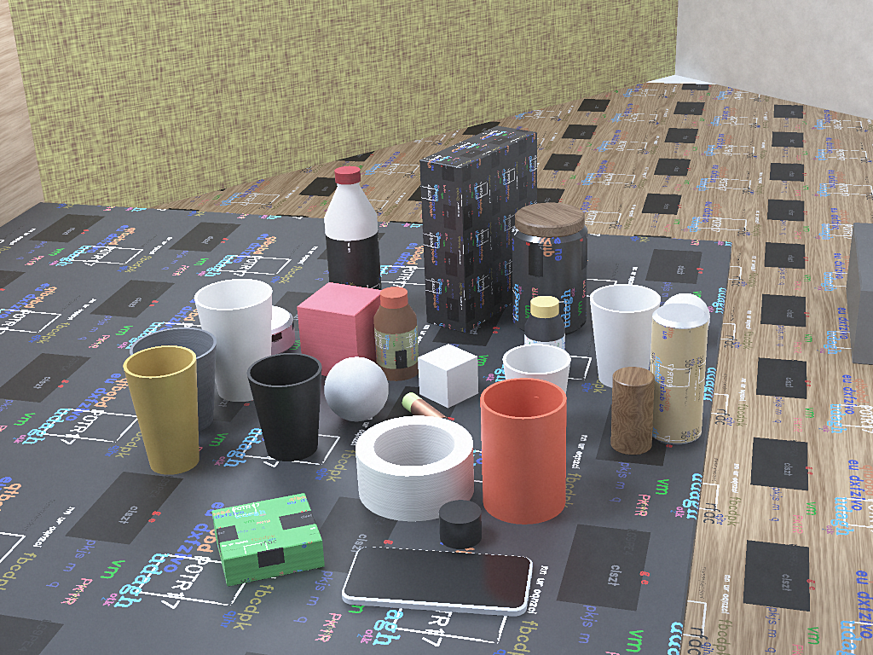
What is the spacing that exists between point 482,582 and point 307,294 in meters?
0.660

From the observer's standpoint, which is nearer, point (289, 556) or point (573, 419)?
point (289, 556)

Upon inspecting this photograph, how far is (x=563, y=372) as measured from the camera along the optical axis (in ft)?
3.940

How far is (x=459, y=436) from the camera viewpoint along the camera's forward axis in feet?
3.807

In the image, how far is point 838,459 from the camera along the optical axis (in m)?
2.644

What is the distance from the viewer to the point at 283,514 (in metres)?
1.087

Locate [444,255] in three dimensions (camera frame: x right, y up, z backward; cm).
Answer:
(0.9, 8.4, -144.8)

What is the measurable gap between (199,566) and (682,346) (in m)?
0.488

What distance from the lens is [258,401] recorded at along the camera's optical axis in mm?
1196

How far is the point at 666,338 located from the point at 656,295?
0.501 feet

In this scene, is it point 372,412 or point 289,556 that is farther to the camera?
point 372,412

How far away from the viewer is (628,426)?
1.196m

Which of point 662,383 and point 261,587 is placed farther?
point 662,383

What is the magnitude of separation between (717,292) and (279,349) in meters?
0.554

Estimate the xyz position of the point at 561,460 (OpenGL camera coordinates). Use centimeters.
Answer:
(11.1, -11.9, -110.2)

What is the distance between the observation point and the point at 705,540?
2396 millimetres

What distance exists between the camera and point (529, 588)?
1015 mm
